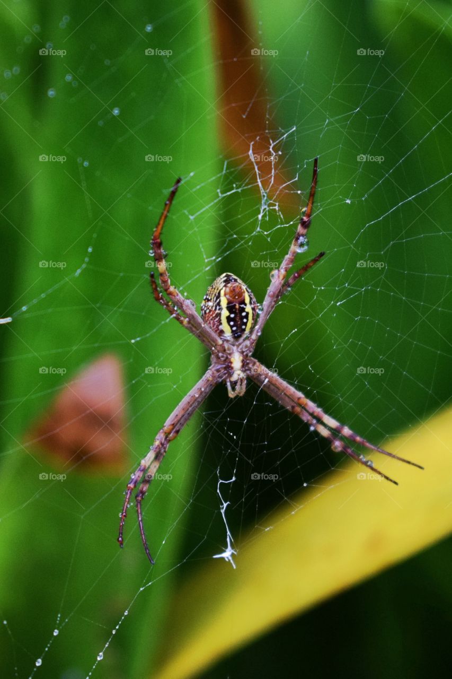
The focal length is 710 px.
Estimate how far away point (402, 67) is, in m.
0.074
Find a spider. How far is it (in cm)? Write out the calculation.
Position in the image: (237, 356)
Endpoints: (152, 563), (316, 158)
Apparent span = √((316 - 152)² + (563 - 158)²) = 437 px
True span ≈ 4.8 cm
Distance = focal length × true span / apparent span = 710 × 4.8 / 437 = 7.8 cm
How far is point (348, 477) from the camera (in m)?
0.078
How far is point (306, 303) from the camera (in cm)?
7.5
